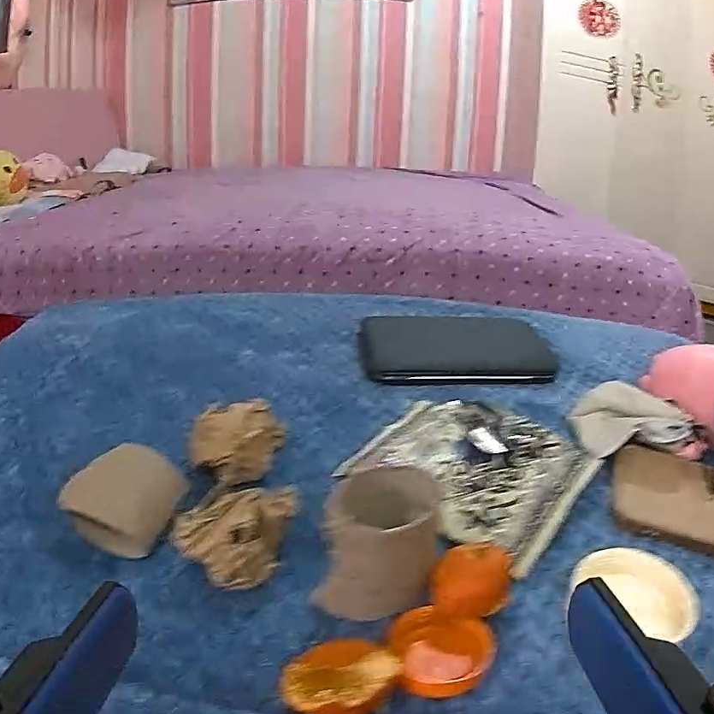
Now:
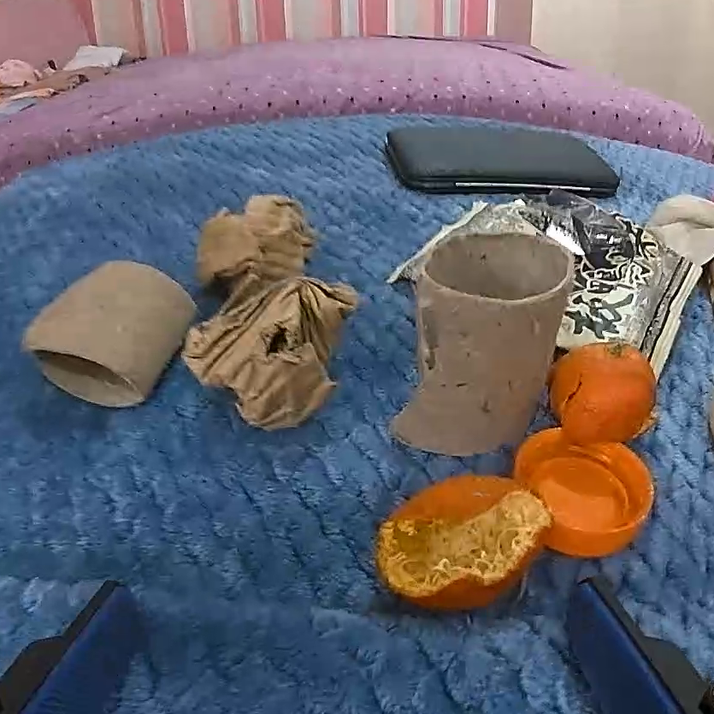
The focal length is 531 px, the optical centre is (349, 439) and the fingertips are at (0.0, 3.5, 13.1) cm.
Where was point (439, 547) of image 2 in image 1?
[321, 682]
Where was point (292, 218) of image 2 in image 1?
[264, 422]
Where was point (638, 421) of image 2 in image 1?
[490, 604]
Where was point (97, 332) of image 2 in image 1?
[113, 502]
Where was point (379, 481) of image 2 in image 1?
[300, 633]
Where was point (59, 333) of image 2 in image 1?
[83, 499]
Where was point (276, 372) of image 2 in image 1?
[236, 556]
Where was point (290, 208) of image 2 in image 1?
[263, 413]
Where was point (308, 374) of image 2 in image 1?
[259, 558]
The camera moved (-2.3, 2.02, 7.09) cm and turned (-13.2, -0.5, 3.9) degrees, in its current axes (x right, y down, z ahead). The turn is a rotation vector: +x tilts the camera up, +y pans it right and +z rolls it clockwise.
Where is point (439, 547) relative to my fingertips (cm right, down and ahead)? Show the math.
Same point in image 1: (321, 682)
Lens distortion: large, but it has little effect on this depth
With the camera's turn undone = (321, 682) rotated by (13.2, 0.5, -3.9) degrees = (339, 547)
Parallax in x = 339 - 439 = -100 px
Pixels from centre = 339 - 349 = -10 px
Depth = (focal length * move right - pixels from centre * move ahead) / parallax = (531 * (-2.3) - (-10) * 7.09) / (-100) = (-1221.3 - (-70.9)) / (-100) = -1150.4 / (-100) = 11.5 cm
Right of the camera = (x - centre x) * depth / focal length = (439 - 349) * 11.5 / 531 = 1.9 cm
Down from the camera = (y - centre y) * depth / focal length = (547 - 439) * 11.5 / 531 = 2.3 cm
Offset = (right, down, depth) - fingertips = (1.9, 2.3, 11.5) - (0.0, 3.5, 13.1) = (1.9, -1.2, -1.6) cm
Between the fingers? maybe
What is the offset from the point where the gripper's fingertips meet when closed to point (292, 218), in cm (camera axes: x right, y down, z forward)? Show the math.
Same point in image 1: (264, 422)
Lens distortion: too large to triangulate
Estimated depth: about 20.2 cm
Right of the camera: about -2.3 cm
Down from the camera: about -9.0 cm
Offset = (right, down, depth) - fingertips = (-2.3, -9.0, 20.2) - (0.0, 3.5, 13.1) = (-2.3, -12.5, 7.1) cm
Between the fingers? no
